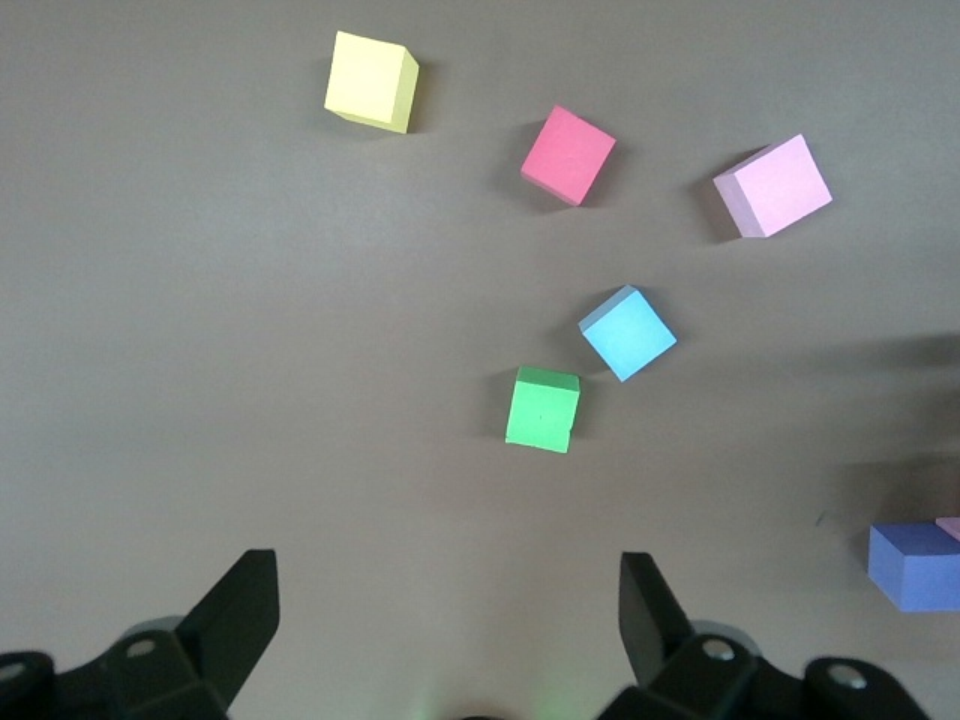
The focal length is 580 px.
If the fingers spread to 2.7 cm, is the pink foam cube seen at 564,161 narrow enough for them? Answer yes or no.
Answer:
No
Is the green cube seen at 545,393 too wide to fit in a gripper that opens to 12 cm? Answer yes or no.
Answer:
No
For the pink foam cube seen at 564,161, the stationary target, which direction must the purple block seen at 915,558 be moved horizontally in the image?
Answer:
left
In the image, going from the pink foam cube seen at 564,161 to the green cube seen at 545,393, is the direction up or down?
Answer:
down
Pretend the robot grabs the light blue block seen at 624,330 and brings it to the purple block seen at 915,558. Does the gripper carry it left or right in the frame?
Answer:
right
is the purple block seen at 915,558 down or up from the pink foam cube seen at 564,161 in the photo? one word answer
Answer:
down
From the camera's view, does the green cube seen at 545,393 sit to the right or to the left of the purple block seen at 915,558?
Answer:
left
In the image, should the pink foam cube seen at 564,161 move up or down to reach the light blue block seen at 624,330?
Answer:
down
